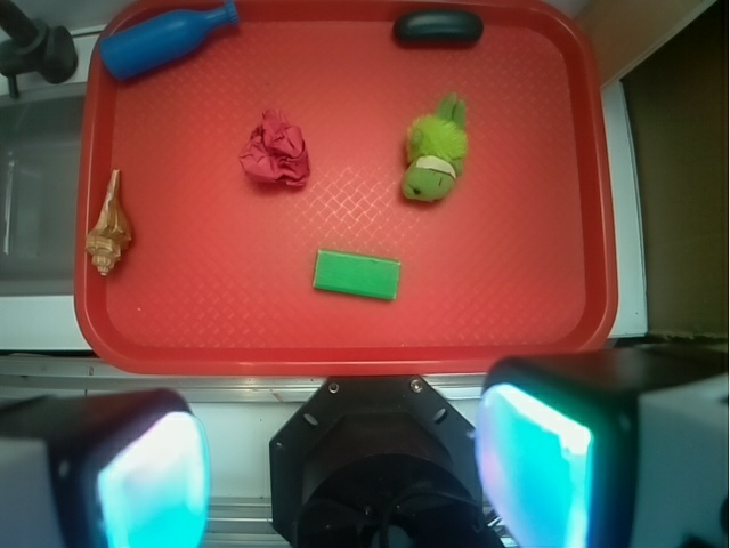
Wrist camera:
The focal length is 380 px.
Point to the tray, then give the depth in centimeters. Return JSON.
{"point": [343, 336], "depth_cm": 27.8}
